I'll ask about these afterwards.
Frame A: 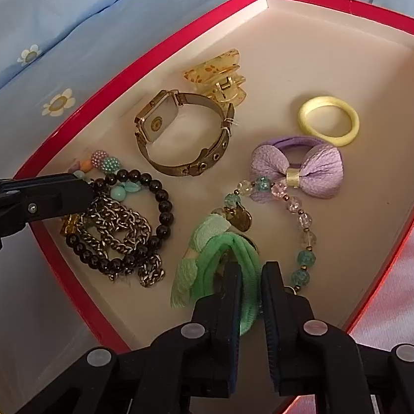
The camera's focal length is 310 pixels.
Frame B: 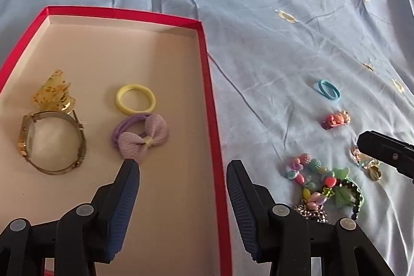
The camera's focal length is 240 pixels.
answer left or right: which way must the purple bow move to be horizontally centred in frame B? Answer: Right
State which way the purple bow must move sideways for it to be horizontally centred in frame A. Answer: Left
